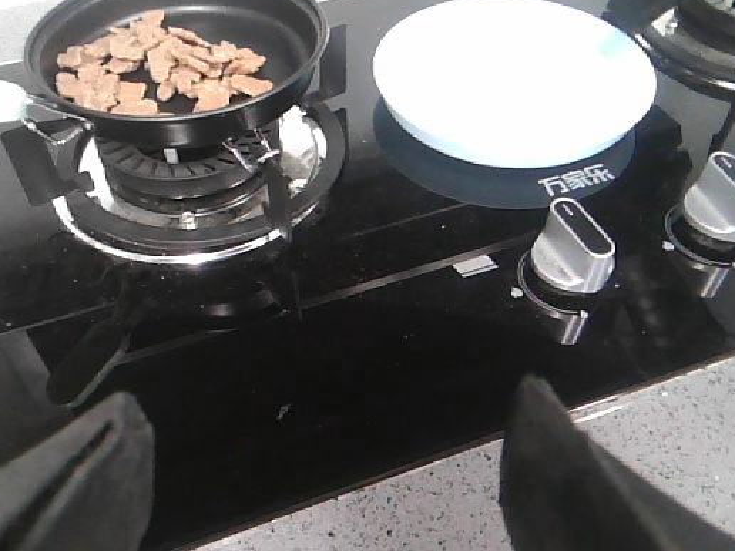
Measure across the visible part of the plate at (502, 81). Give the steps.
Real span ≈ 18.4 cm
Opposite edges: (376, 82), (655, 82)
Span in pixels = 655 - 376 = 279 px
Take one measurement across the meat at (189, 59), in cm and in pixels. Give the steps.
Real span ≈ 11.6 cm
Opposite edges: (60, 67), (264, 56)
Span in pixels = sqrt((264 - 60)^2 + (67 - 56)^2) = 204 px
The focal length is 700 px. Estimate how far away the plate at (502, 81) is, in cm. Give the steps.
Distance from the camera = focal length * real span / span in pixels = 700 * 18.4 / 279 = 46.2 cm
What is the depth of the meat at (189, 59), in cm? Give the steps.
Distance from the camera = focal length * real span / span in pixels = 700 * 11.6 / 204 = 39.8 cm
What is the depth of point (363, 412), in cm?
33.0
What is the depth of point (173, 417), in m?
0.330
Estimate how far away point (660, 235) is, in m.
0.400
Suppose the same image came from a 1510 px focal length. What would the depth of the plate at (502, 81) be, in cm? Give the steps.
Distance from the camera = focal length * real span / span in pixels = 1510 * 18.4 / 279 = 99.6 cm
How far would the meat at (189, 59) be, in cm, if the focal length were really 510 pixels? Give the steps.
Distance from the camera = focal length * real span / span in pixels = 510 * 11.6 / 204 = 29.0 cm
